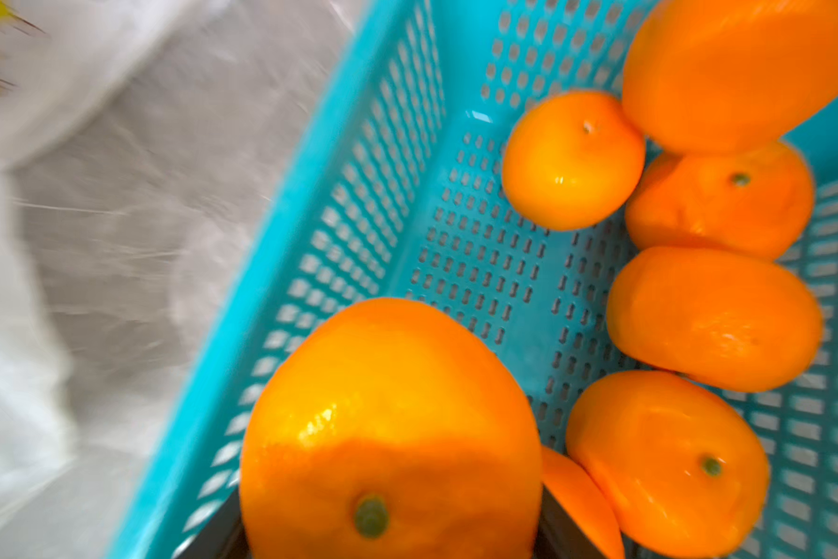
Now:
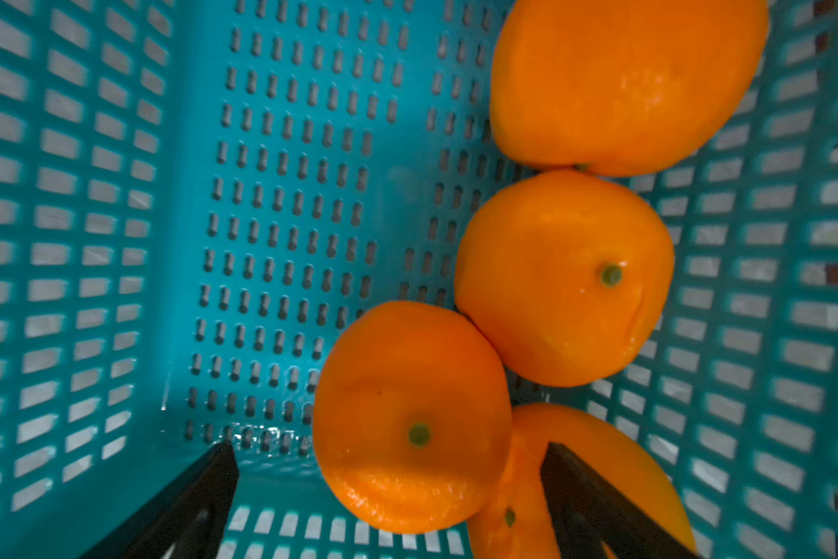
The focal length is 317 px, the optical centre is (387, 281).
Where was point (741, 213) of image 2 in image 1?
[828, 446]
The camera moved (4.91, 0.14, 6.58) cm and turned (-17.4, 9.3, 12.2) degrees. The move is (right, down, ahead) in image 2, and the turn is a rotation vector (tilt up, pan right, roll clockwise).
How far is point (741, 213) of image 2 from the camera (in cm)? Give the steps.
Same point in image 1: (828, 446)
Lens distortion: small, but non-square pixels can throw off triangulation
Depth by eye ≈ 11.2 cm
